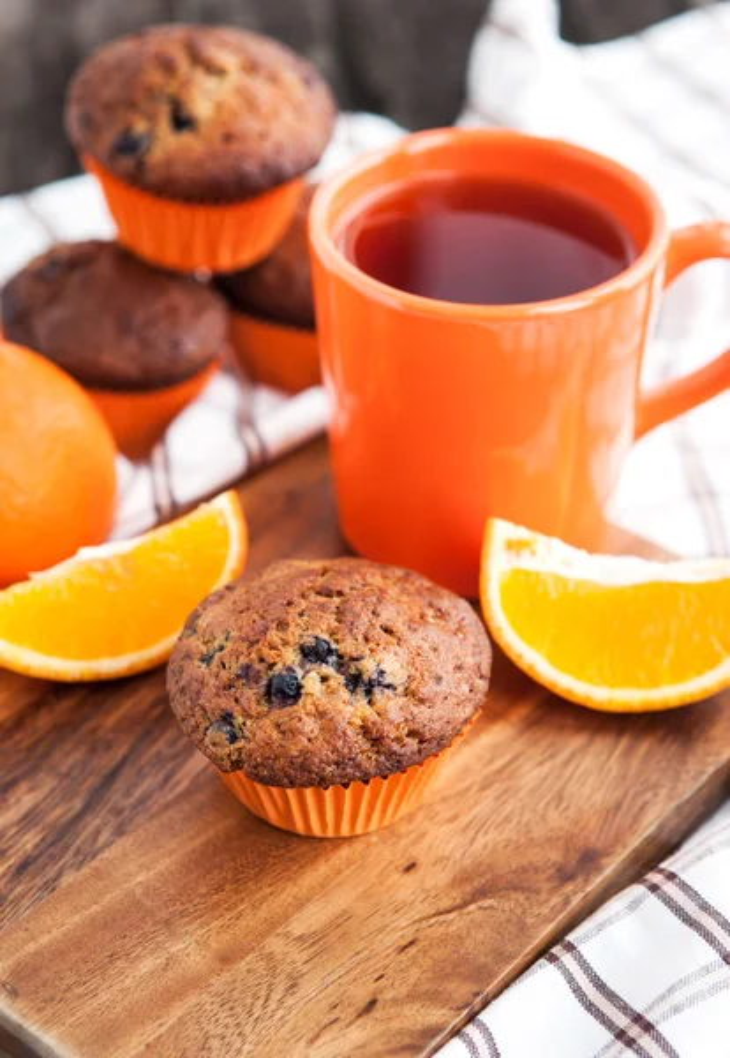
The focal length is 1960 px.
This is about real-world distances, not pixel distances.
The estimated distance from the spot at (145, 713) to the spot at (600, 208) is 168 millimeters.
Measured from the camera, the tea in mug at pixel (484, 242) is 489 millimeters away.
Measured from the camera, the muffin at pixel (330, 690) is 425 millimeters away.
